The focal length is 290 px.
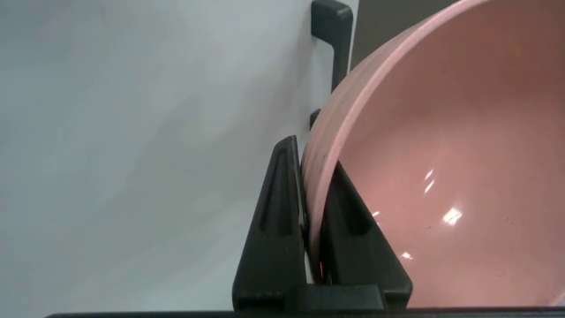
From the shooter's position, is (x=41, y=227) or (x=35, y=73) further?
(x=41, y=227)

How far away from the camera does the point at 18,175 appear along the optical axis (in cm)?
11.0

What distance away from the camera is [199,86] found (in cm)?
14.2

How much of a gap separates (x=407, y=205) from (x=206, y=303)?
0.259 metres

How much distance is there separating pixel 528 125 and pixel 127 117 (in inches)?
7.30

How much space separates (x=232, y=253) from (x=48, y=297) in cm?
15.3

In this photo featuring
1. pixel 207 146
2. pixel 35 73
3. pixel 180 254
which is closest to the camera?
pixel 35 73

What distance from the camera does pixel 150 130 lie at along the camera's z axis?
138 mm

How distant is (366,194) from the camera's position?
0.148 m

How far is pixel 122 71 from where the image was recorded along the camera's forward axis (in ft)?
0.370

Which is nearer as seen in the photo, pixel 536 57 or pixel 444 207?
pixel 536 57

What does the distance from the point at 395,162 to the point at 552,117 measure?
0.072 metres

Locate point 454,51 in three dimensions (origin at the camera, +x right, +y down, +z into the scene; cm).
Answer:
(7.0, -4.6, 11.7)

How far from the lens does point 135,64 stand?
0.376 feet

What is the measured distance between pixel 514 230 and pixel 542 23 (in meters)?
0.098

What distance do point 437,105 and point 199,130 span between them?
0.122 meters

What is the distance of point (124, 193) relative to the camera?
15.0 centimetres

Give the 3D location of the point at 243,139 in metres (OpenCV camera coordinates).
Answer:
(-0.025, -0.016, 0.191)

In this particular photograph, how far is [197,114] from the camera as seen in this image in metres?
0.152

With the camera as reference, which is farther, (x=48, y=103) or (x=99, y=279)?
(x=99, y=279)

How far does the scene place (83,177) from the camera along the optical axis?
0.129m

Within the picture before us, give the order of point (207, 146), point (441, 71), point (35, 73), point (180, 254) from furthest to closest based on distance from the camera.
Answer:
point (180, 254), point (207, 146), point (441, 71), point (35, 73)

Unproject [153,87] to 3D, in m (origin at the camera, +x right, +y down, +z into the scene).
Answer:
(-0.056, -0.034, 0.126)
